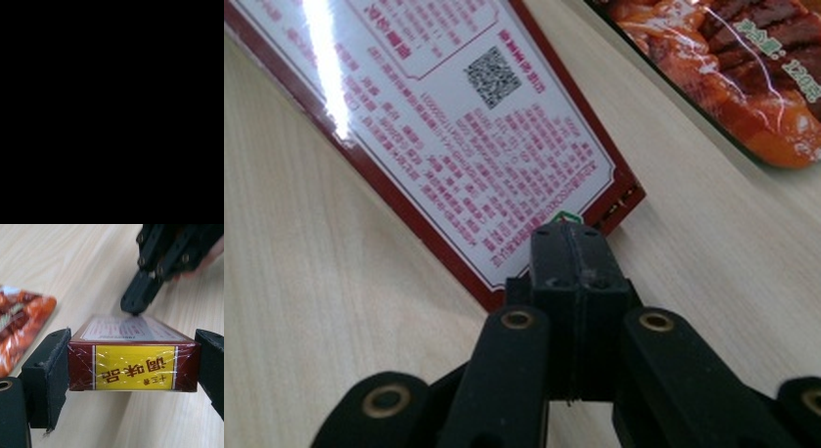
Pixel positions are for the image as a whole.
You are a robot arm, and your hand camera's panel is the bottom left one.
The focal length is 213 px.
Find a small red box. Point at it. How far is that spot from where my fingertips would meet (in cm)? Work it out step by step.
Where the fingertips would meet: pixel (132, 344), depth ≈ 11.4 cm
Small red box: pixel (133, 360), depth ≈ 8.4 cm
Forward = object depth − fingertip depth = 8.4 − 11.4 = -3.0 cm
Right of the fingertips ≈ -0.2 cm
Down from the fingertips ≈ 0.4 cm
Distance = √(forward² + right² + down²) = √((-3.0)² + (-0.2)² + 0.4²) = 3.0 cm
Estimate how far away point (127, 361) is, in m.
0.084
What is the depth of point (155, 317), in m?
0.234
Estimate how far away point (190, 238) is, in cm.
16.5
